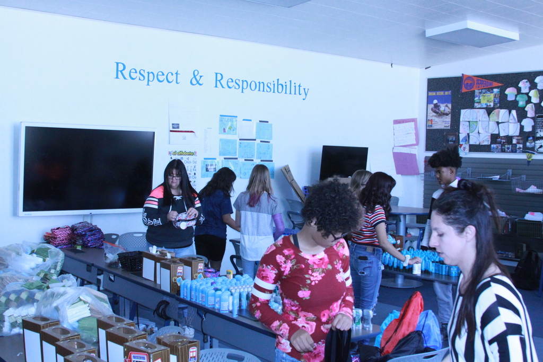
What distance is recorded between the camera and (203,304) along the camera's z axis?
2.81 m

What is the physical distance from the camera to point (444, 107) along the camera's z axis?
25.2 ft

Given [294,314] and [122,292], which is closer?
[294,314]

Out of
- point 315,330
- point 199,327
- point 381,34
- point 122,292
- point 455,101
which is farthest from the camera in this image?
point 455,101

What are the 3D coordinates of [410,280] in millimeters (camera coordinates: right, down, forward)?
(1864, 1340, 6465)

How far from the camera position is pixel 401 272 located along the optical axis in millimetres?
4086

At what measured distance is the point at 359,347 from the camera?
219 centimetres

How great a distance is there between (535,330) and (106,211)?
438 centimetres

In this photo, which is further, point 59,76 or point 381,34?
point 381,34

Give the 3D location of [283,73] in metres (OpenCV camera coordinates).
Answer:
(0.16, -1.43, 6.44)

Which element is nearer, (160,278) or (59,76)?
(160,278)

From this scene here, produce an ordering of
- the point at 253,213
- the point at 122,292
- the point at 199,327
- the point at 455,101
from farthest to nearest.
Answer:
the point at 455,101 > the point at 253,213 > the point at 122,292 > the point at 199,327

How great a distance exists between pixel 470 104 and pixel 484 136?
21.6 inches

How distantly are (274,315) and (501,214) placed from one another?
5.53 m

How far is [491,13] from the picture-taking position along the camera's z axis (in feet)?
16.4

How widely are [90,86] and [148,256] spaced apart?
2.47m

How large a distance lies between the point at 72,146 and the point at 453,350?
433 centimetres

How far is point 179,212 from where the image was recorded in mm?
3939

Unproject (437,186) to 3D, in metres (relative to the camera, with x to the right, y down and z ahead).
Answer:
(2.69, 0.09, 7.79)

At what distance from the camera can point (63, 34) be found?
4848 mm

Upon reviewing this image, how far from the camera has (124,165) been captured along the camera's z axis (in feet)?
16.6

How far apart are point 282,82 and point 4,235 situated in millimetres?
3755

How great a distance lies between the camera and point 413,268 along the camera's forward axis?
3990mm
